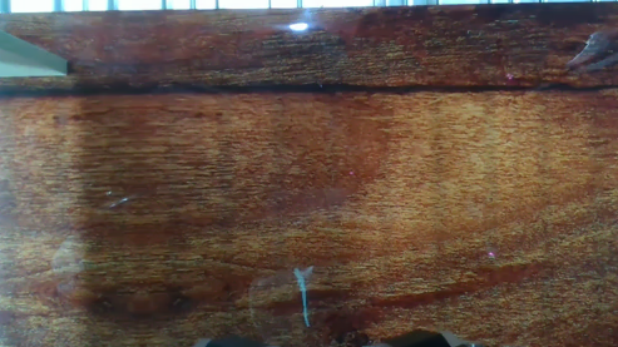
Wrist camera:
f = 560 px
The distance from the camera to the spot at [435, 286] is 0.413 m.
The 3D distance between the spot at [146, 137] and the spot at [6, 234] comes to 0.122 m.
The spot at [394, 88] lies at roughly 0.416 m from the camera.
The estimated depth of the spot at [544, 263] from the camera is 0.411 m.
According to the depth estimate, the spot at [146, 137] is 0.421 m from the camera.
